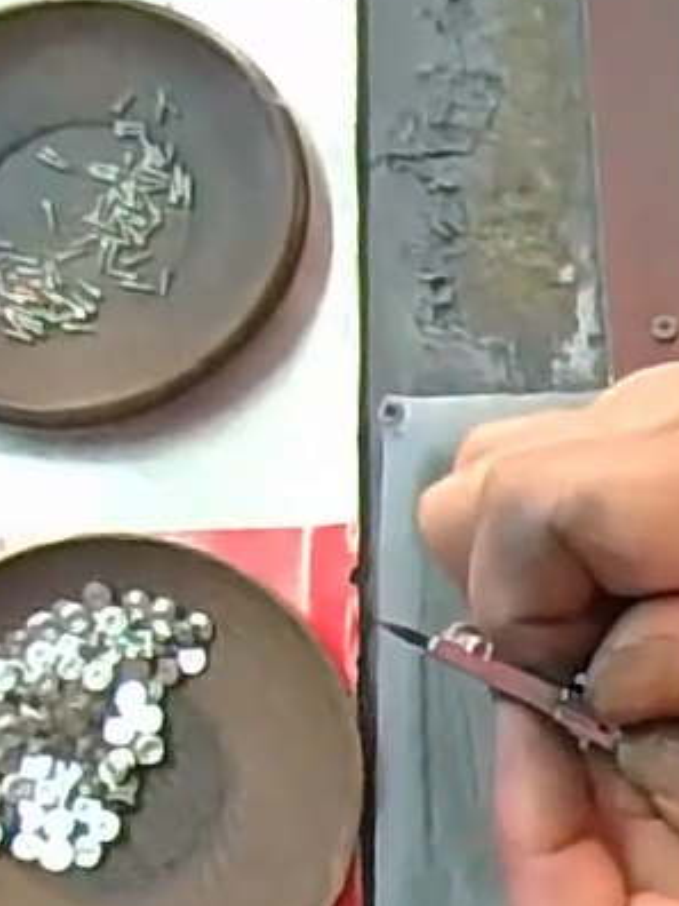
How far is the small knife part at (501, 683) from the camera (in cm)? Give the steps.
Endpoints: (384, 619), (612, 751)
Real span ≈ 3.9 cm
Apparent span = √((612 − 384)² + (751 − 619)²) = 263 px
Focal length ≈ 1360 px
Depth = focal length × real span ÷ apparent span = 1360 × 3.9 ÷ 263 = 20.2 cm
